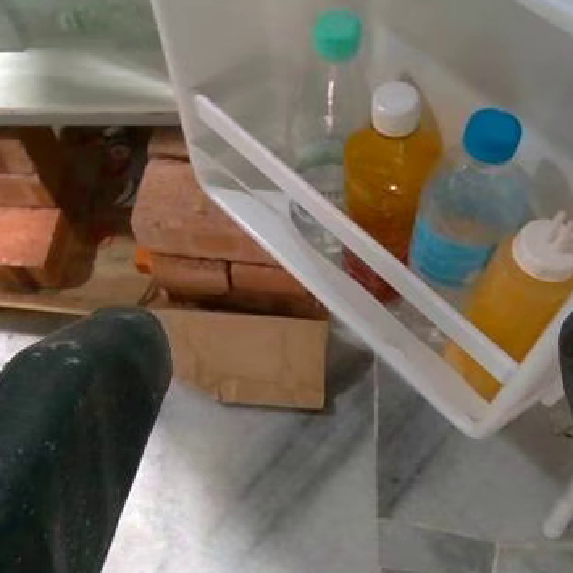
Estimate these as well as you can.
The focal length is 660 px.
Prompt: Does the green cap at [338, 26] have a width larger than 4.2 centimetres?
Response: Nope.

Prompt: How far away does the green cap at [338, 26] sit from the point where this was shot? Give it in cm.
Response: 39.4 centimetres.

